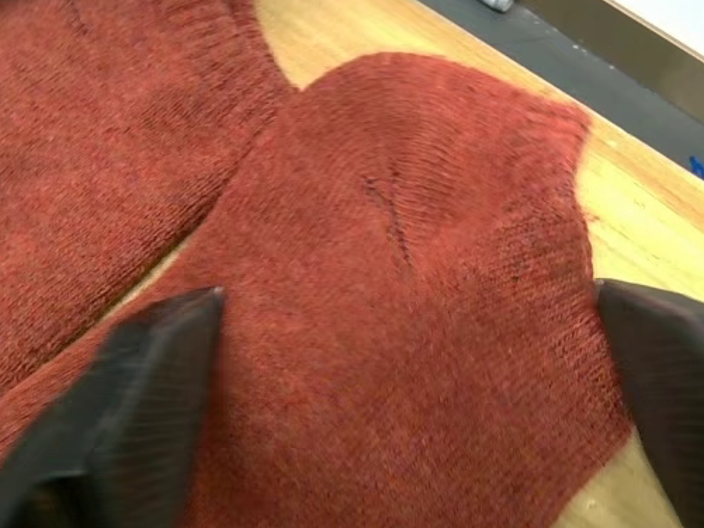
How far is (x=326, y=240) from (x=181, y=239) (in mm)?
29

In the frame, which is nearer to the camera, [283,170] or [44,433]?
[44,433]

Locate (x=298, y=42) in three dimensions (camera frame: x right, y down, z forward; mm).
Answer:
(-13, -54, 131)

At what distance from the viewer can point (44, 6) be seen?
121mm

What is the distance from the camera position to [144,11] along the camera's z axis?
0.121 meters

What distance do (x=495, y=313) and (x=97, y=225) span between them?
0.250 ft

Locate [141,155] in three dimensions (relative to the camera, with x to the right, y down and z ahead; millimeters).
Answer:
(-43, -22, 111)

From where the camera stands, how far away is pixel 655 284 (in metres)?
0.109

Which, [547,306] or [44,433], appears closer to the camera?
[44,433]

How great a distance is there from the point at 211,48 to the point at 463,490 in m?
0.101

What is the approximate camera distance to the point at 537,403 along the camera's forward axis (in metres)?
0.094

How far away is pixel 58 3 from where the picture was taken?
12.2 centimetres

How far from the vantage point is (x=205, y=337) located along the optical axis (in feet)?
0.303

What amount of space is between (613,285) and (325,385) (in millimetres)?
53

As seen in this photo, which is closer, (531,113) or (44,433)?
(44,433)

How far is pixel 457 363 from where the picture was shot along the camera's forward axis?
0.096 meters

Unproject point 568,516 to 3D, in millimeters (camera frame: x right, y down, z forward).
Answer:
(39, 45, 98)

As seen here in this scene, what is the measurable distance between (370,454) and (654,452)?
44 mm

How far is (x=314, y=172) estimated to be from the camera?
10.9cm

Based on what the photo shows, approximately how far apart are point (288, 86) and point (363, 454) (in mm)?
76

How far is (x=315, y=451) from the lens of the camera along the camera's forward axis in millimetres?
92
